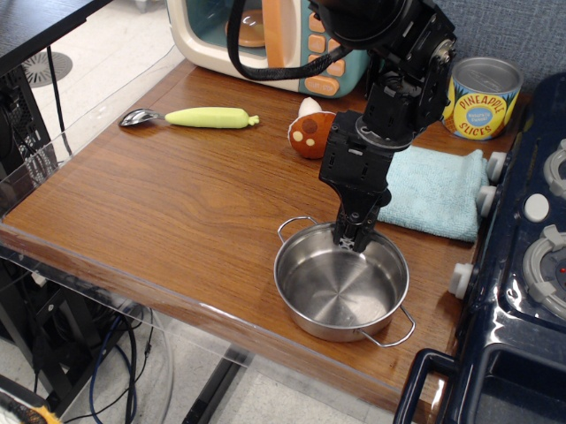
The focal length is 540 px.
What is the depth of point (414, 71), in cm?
30.5
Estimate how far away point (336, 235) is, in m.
0.42
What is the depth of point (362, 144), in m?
0.36
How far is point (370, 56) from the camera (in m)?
0.34
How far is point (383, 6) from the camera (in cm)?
24.5
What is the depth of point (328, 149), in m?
0.38
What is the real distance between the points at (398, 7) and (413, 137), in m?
0.13
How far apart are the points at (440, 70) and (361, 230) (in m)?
0.13
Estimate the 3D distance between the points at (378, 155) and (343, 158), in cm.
2.5
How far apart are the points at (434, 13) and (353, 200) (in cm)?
13.8
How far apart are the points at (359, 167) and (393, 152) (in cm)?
2.9
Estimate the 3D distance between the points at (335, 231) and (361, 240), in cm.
2.3
